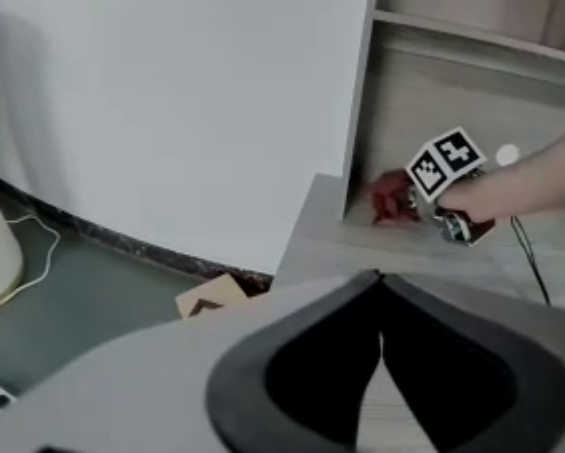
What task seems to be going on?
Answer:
Someone seems to be using a hand-held device with markers to handle a red object in a shelf unit.
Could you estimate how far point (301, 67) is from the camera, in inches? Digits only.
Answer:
19.3
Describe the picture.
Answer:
Beyond a dark gripper in the foreground, a person's arm reaches into a grey wooden shelf unit, holding a device with black-and-white square markers near a red object, beside a white wall and a greenish floor.
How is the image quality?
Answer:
Slightly blurry, with muted colours
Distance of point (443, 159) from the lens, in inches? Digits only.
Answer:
14.0
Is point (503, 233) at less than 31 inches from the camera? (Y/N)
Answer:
Y
